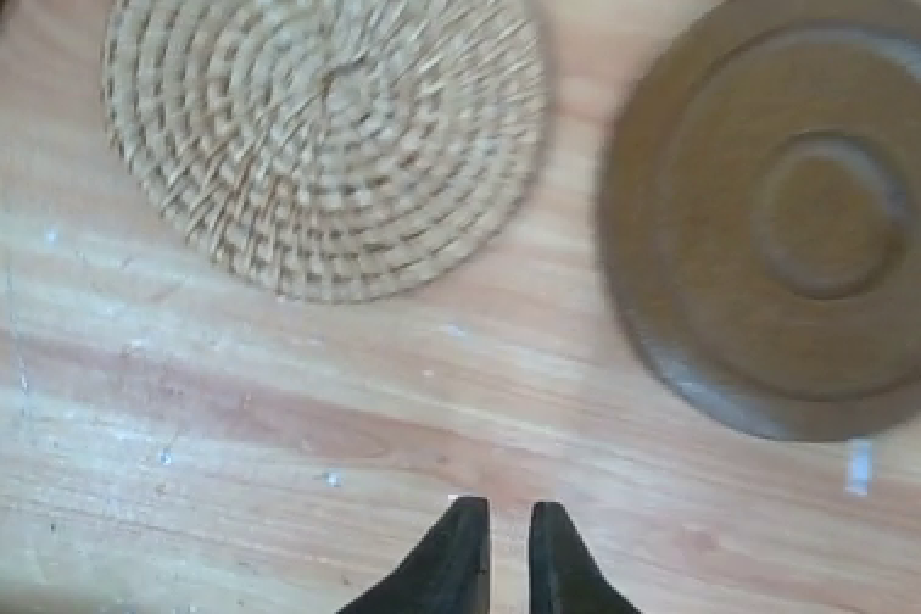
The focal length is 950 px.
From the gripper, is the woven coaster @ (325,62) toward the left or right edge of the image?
left
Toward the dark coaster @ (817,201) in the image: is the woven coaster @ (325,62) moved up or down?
down
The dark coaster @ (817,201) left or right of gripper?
right
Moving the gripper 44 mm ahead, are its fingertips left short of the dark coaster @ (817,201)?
yep
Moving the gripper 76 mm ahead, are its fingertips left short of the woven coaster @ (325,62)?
yep
